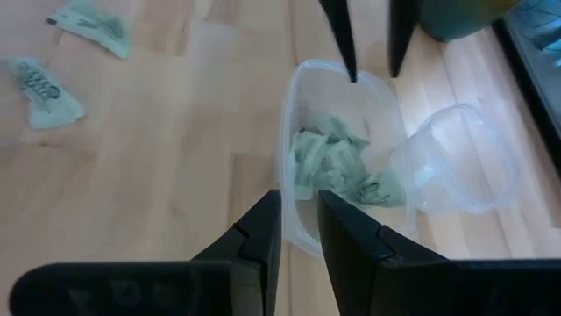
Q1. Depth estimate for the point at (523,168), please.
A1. 13.1 inches

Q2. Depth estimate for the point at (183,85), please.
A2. 8.9 inches

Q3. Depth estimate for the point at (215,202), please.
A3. 7.8 inches

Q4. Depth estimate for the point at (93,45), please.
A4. 8.4 inches

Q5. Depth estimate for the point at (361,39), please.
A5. 12.9 inches

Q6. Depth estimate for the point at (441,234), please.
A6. 10.0 inches

